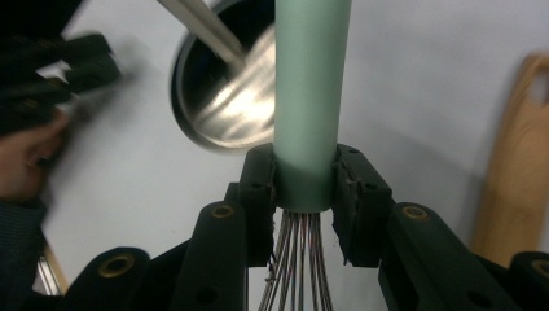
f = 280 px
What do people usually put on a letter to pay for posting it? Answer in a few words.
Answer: A postage stamp
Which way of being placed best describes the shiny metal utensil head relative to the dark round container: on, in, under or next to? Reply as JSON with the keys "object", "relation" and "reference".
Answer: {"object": "shiny metal utensil head", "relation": "in", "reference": "dark round container"}
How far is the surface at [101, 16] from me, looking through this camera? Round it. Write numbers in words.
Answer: Thirty-three centimetres
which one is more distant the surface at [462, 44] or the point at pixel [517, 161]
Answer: The surface at [462, 44]
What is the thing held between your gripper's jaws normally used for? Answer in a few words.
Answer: Beating or mixing ingredients
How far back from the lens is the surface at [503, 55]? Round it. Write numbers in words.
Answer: Fifteen centimetres
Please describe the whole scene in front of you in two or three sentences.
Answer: Your black gripper is holding a whisk by its pale green handle, with the metal wires pointing toward the bottom of the view. Behind it on a pale surface are a dark round container with a shiny metal utensil in it and, on the right, a light brown wooden item with a hole. On the left, a person's hand is partly visible by a blurry black device.
